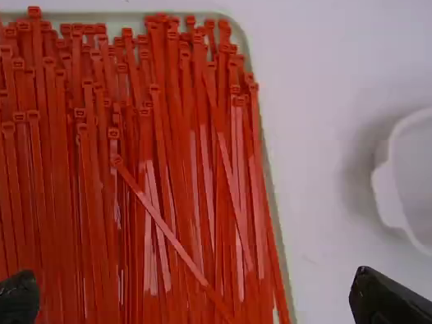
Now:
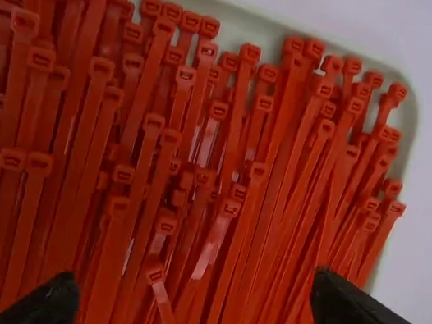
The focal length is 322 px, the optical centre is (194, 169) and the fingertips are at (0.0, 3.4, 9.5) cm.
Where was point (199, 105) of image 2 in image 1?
[108, 68]
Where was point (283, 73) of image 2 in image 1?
[149, 36]
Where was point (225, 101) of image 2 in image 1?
[123, 62]
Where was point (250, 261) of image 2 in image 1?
[174, 142]
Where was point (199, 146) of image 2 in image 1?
[118, 90]
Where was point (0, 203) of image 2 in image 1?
[20, 142]
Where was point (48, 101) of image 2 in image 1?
[28, 84]
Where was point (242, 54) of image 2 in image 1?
[123, 34]
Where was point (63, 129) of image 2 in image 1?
[40, 96]
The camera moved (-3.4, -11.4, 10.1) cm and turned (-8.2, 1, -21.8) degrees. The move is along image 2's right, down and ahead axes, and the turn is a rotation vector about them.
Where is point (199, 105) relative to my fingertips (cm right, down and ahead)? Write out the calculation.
Match in image 1: (108, 68)
Lens distortion: small
Without the rotation = (108, 68) rotated by (8.2, -1, 21.8) degrees = (152, -13)
Parallax in y = -13 - 105 = -118 px
Pixels from centre = -13 - 169 = -182 px
Depth = (focal length · move down - pixels from centre · move ahead) / parallax = (322 · (-11.4) - (-182) · 10.1) / (-118) = (-3670.8 - (-1838.2)) / (-118) = -1832.6 / (-118) = 15.5 cm
Right of the camera = (x - centre x) · depth / focal length = (199 - 194) · 15.5 / 322 = 0.2 cm
Down from the camera = (y - centre y) · depth / focal length = (105 - 169) · 15.5 / 322 = -3.1 cm
From the fingertips = (right, down, depth) - fingertips = (0.2, -3.1, 15.5) - (0.0, 3.4, 9.5) = (0.2, -6.5, 6.0) cm
Would closing now pinch that exact spot? no
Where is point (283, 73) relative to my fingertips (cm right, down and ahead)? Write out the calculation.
Match in image 1: (149, 36)
Lens distortion: small
Without the rotation = (149, 36) rotated by (8.2, -1, 21.8) degrees = (206, -30)
Parallax in y = -30 - 73 = -103 px
Pixels from centre = -30 - 169 = -199 px
Depth = (focal length · move down - pixels from centre · move ahead) / parallax = (322 · (-11.4) - (-199) · 10.1) / (-103) = (-3670.8 - (-2009.9)) / (-103) = -1660.9 / (-103) = 16.1 cm
Right of the camera = (x - centre x) · depth / focal length = (283 - 194) · 16.1 / 322 = 4.5 cm
Down from the camera = (y - centre y) · depth / focal length = (73 - 169) · 16.1 / 322 = -4.8 cm
From the fingertips = (right, down, depth) - fingertips = (4.5, -4.8, 16.1) - (0.0, 3.4, 9.5) = (4.5, -8.2, 6.6) cm
Would closing now pinch that exact spot? no
